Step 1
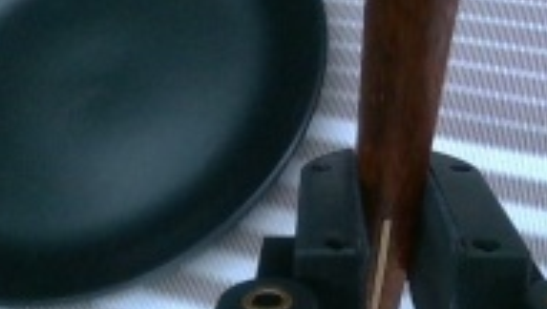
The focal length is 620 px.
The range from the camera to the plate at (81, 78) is 297 mm.
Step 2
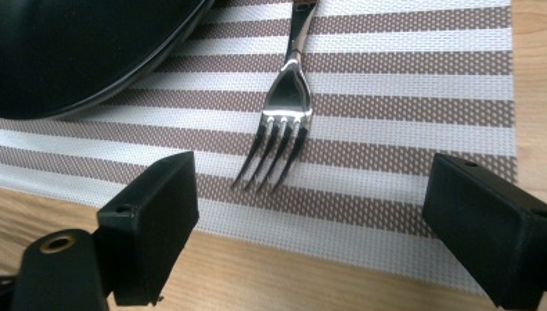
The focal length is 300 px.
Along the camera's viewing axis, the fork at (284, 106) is 143 mm out.
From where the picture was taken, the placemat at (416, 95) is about 126 mm away.
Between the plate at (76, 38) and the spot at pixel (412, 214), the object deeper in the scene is the plate at (76, 38).
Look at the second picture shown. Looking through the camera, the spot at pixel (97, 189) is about 166 mm away.
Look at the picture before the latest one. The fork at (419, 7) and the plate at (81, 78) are 250 mm apart.
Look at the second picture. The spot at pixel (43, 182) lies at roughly 181 mm from the camera.
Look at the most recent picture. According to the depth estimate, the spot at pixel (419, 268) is 106 mm from the camera.
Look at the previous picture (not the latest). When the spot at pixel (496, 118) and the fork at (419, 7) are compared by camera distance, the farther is the spot at pixel (496, 118).
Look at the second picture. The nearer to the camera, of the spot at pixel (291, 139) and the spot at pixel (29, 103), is the spot at pixel (291, 139).
